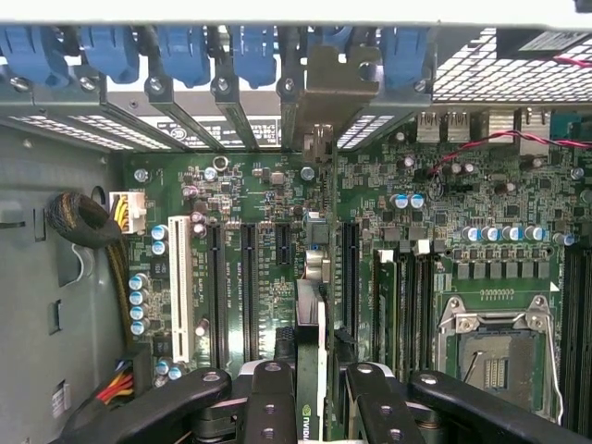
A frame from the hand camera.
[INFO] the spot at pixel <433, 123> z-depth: 20.7 centimeters
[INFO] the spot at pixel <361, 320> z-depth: 22.8 centimeters
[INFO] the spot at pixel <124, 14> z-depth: 7.0 centimeters
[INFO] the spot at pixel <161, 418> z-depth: 8.0 centimeters
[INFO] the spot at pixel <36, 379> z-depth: 15.1 centimeters
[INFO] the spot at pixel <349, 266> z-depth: 22.5 centimeters
